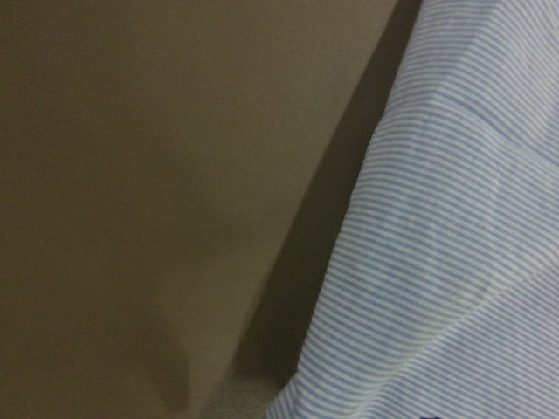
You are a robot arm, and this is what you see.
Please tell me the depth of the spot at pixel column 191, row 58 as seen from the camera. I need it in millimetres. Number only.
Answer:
150
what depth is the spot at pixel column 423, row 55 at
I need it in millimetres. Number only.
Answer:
160
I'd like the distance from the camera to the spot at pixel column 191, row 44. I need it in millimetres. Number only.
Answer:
150
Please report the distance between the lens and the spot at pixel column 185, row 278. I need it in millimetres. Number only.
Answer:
153
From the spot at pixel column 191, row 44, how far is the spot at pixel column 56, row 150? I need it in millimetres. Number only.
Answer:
61
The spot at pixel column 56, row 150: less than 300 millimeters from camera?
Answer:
Yes
